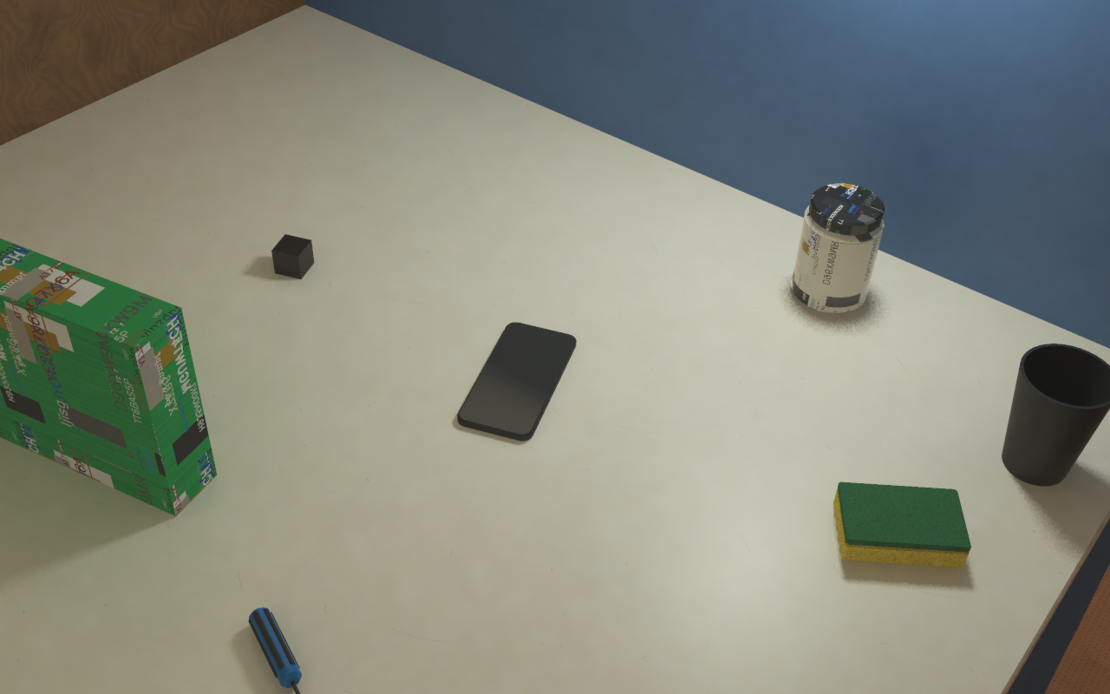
Could you tell me how far apart the cube at 292,256 and the phone at 517,382 really are, in inches? A rough figure will do.
11in.

Please report the distance between the lens and the jar at 838,248. In inches, please. A rough figure will do.
48in.

need distance the jar at 838,248 to the cup at 1051,423
In inches, please. A rough figure will do.
11in.

Tell me which of the spot at 52,397 and the cube at 292,256 sits nearer to the lens.
The spot at 52,397.

Please determine how far apart the spot at 177,401 and the spot at 381,566 are. In inches, please. A rough figure will do.
8in.

